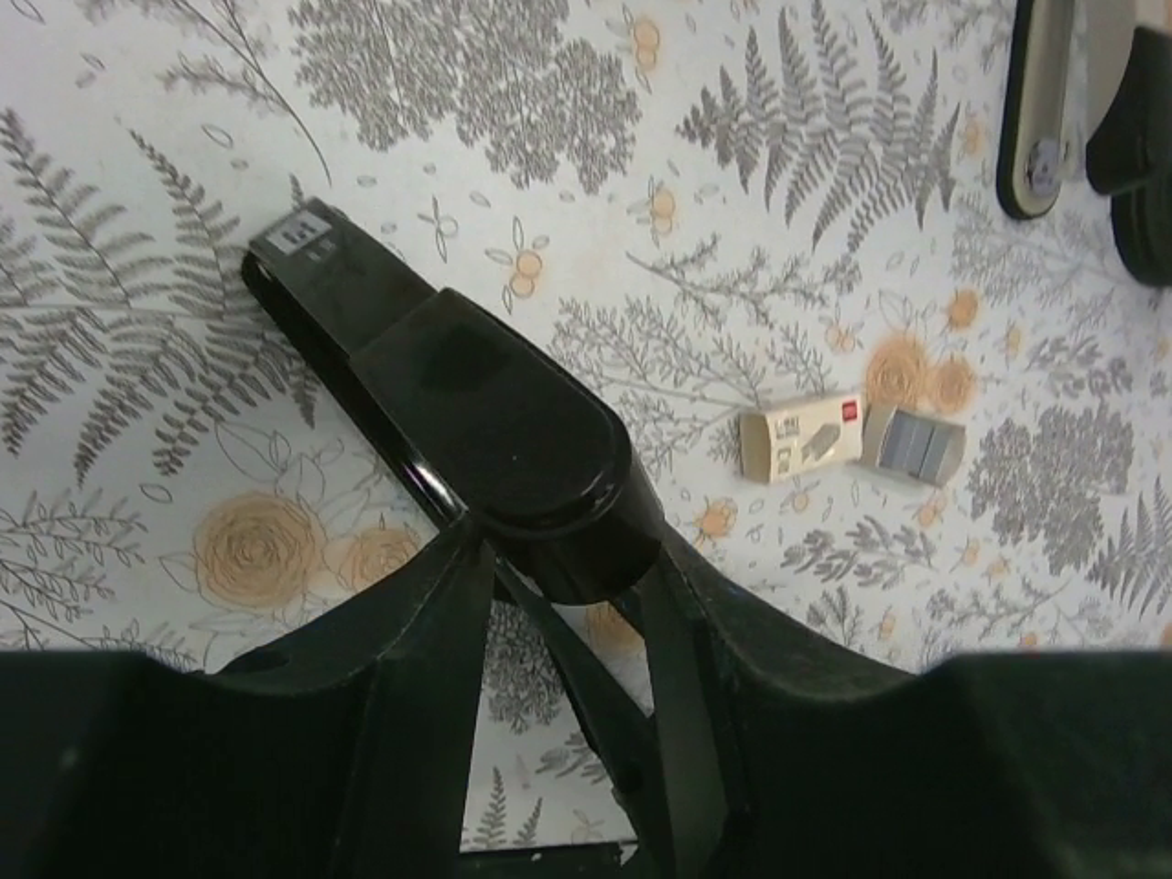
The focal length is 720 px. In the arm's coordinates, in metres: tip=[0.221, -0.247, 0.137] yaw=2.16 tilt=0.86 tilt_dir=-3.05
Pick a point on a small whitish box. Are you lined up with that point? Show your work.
Small whitish box: at (795, 438)
Where the gripper would land if lowered straight down: (565, 532)
Offset right in the image ≈ 0.157 m
Offset up in the image ≈ -0.003 m
Image right, in the arm's axes = (cos(yaw), sin(yaw)) = (cos(2.16), sin(2.16)) = (-0.556, 0.831)
Image up, in the arm's axes = (-sin(yaw), cos(yaw)) = (-0.831, -0.556)
Move = offset right × image right + offset up × image up = 0.157 × (-0.556, 0.831) + (-0.003) × (-0.831, -0.556) = (-0.085, 0.132) m
Target = tip + move = (0.221, -0.247) + (-0.085, 0.132) = (0.136, -0.115) m
Distance to move = √((-0.085)² + 0.132²) = 0.157 m
Lined up (within 0.02 m)? 0.157 ≥ 0.02, so no
